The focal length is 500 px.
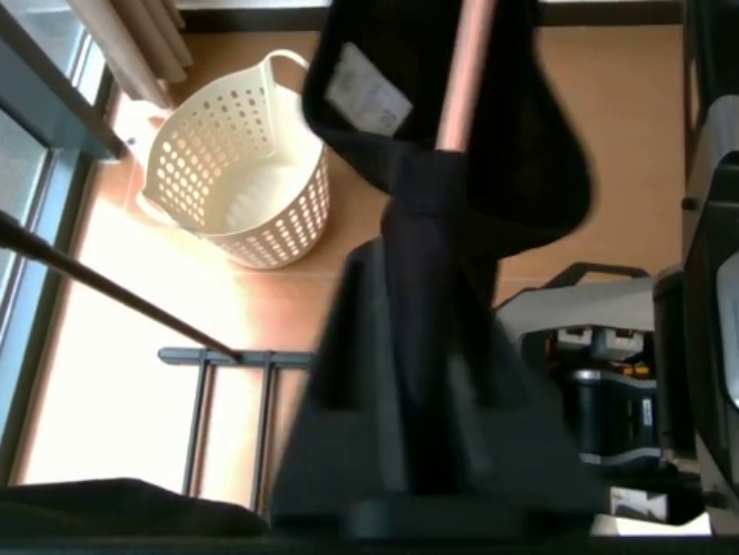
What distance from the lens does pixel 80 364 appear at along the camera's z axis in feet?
4.200

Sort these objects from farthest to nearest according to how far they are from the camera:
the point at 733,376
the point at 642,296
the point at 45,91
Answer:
the point at 45,91 > the point at 642,296 > the point at 733,376

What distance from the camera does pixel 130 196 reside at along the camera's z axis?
1.441m

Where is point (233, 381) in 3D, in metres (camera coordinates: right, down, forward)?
(-0.333, 0.254, 1.221)

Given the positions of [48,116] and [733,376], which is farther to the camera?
[48,116]

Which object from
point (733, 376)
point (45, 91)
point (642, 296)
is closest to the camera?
point (733, 376)

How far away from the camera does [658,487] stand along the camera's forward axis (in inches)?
33.51

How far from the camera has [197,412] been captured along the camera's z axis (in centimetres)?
119.6

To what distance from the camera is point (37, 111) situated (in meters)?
1.261

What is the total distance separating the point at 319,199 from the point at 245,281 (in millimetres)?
321

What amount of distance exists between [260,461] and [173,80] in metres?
1.120

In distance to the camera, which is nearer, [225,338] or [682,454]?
[682,454]

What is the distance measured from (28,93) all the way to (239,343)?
78.8 centimetres

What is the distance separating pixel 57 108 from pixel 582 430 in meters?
1.411

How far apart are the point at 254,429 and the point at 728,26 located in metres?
1.108

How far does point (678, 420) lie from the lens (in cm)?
42.3

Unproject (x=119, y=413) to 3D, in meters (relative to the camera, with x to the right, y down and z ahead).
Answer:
(-0.619, 0.337, 1.226)

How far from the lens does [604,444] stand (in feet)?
2.953

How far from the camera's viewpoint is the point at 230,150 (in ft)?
4.192

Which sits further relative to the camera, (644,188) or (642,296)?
(644,188)

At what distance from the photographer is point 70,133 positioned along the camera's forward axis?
134.3 centimetres

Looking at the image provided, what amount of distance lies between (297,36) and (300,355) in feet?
3.299

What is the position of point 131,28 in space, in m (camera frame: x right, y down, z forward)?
(-0.614, -0.642, 1.278)
